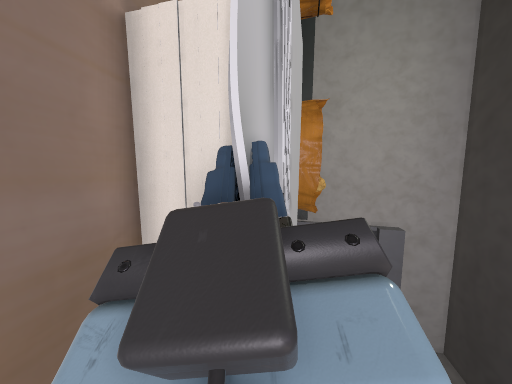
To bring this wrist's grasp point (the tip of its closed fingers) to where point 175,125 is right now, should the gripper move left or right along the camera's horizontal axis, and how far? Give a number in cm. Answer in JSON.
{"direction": "left", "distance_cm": 7.9}

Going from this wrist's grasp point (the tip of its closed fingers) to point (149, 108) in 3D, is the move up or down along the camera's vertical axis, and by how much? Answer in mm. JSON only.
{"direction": "up", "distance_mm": 68}

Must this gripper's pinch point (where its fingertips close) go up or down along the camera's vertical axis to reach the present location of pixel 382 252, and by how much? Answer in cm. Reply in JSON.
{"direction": "down", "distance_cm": 4.3}

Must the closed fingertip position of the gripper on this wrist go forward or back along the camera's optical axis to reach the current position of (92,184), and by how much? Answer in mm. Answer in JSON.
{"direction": "forward", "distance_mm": 38}

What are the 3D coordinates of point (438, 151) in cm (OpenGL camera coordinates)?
(249.5, 55.4, -281.0)

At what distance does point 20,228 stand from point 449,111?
3939 mm

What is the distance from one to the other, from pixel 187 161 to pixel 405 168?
3.49 metres

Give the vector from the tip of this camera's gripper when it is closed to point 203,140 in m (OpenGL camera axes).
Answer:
(-0.048, 0.030, -0.063)

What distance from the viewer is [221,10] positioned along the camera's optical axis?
19.7 centimetres

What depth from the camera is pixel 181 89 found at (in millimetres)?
218

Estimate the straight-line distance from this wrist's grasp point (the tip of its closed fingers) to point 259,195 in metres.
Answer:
0.06

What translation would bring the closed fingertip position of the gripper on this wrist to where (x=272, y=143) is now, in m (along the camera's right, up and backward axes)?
(0.024, 0.022, -0.043)

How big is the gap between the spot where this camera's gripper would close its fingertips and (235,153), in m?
0.03

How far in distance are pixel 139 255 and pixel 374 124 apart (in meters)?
3.52

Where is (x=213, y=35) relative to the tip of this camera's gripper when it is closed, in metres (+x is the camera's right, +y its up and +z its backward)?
(-0.034, 0.129, -0.046)

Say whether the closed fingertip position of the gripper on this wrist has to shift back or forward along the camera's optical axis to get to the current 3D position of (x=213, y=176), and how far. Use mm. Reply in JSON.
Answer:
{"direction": "back", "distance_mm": 36}

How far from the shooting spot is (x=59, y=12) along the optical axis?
0.16 metres

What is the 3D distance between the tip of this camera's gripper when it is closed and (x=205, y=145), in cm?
8.2

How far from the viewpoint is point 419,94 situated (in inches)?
110.45

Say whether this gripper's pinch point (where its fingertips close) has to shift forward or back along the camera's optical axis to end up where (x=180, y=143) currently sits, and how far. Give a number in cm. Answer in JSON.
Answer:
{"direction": "forward", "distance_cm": 6.9}
